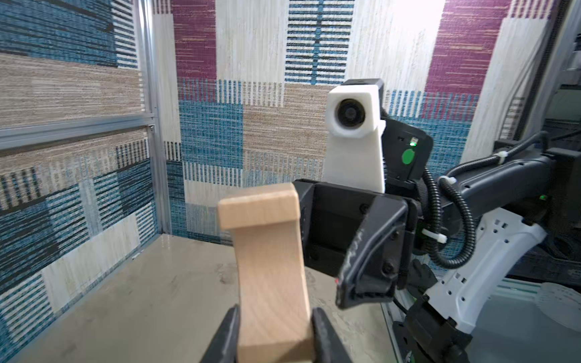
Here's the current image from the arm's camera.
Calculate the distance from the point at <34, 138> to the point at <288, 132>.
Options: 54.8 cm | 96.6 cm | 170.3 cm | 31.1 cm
54.8 cm
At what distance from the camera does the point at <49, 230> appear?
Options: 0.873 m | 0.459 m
0.459 m
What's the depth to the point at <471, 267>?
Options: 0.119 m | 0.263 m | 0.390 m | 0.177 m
0.390 m
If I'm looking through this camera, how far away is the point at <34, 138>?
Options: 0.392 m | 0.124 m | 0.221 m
0.392 m
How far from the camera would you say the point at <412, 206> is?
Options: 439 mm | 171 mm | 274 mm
171 mm
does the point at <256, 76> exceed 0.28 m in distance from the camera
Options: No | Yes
Yes
